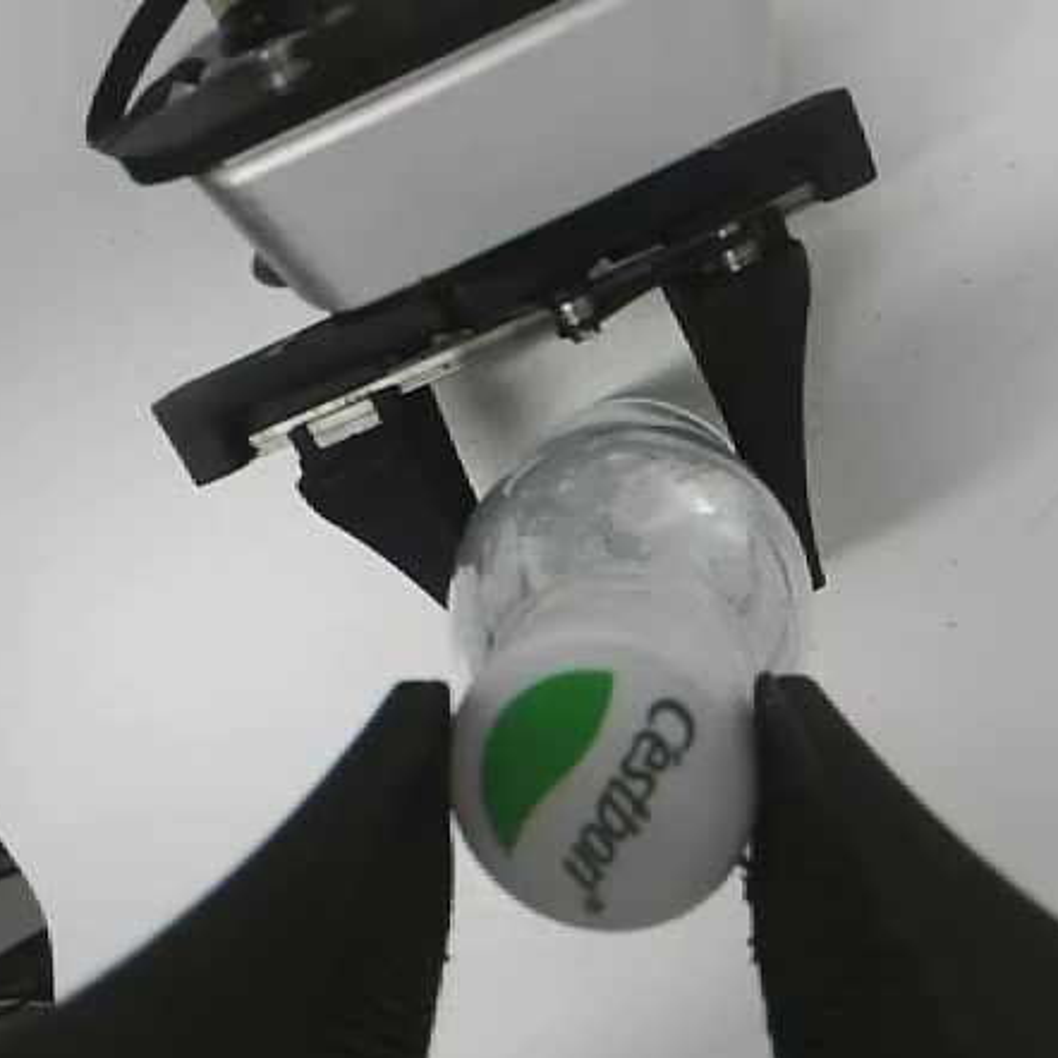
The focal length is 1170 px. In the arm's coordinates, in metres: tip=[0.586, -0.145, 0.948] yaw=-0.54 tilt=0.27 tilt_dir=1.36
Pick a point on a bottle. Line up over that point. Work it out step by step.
Bottle: at (625, 539)
Going straight down, the gripper lands at: (607, 776)
Offset right in the image ≈ 0.000 m
Offset up in the image ≈ 0.019 m
Image right, in the arm's axes = (cos(yaw), sin(yaw)) = (cos(-0.54), sin(-0.54)) = (0.858, -0.514)
Image up, in the arm's axes = (-sin(yaw), cos(yaw)) = (0.514, 0.858)
Move = offset right × image right + offset up × image up = 0.000 × (0.858, -0.514) + 0.019 × (0.514, 0.858) = (0.010, 0.016) m
Target = tip + move = (0.586, -0.145) + (0.010, 0.016) = (0.596, -0.129) m
Length of the move = √(0.010² + 0.016²) = 0.019 m
Lined up before the move (within 0.02 m)? 0.019 < 0.02, so yes
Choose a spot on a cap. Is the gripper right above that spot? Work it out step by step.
Cap: at (602, 793)
Going straight down, the gripper lands at: (607, 776)
Offset right in the image ≈ 0.001 m
Offset up in the image ≈ 0.004 m
Image right, in the arm's axes = (cos(yaw), sin(yaw)) = (cos(-0.54), sin(-0.54)) = (0.858, -0.514)
Image up, in the arm's axes = (-sin(yaw), cos(yaw)) = (0.514, 0.858)
Move = offset right × image right + offset up × image up = 0.001 × (0.858, -0.514) + 0.004 × (0.514, 0.858) = (0.003, 0.003) m
Target = tip + move = (0.586, -0.145) + (0.003, 0.003) = (0.589, -0.142) m
Length of the move = √(0.003² + 0.003²) = 0.004 m
Lined up (within 0.02 m)? 0.004 < 0.02, so yes
